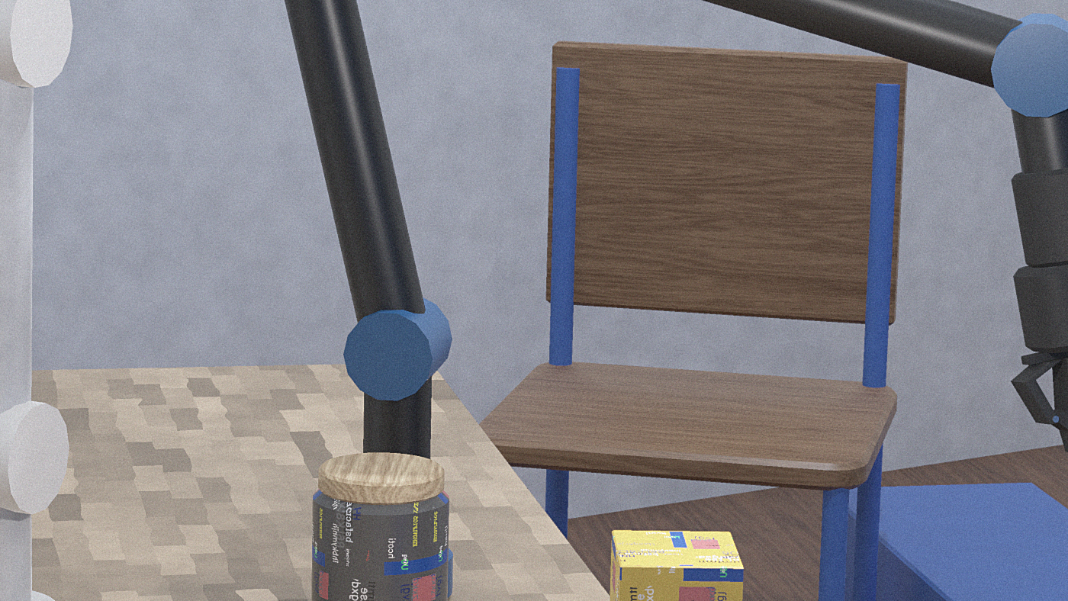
> Is the jar at (380, 529) farther from the camera than the spot at pixel (718, 290), or is it the other way around? Answer in a sentence.
The spot at pixel (718, 290) is farther.
> Does the camera see the spot at pixel (673, 525) from a shorter distance than the spot at pixel (325, 473)? True or false?
False
> How far off is the spot at pixel (461, 28) from whoever took this picture? Answer in a sentence.
That's 4.55 m.
> The spot at pixel (393, 598) is how far from the camera? Answer in a sentence.
The camera is 1.99 m from the spot at pixel (393, 598).
> the spot at pixel (421, 370) further than 1 m from cam
True or false?
True
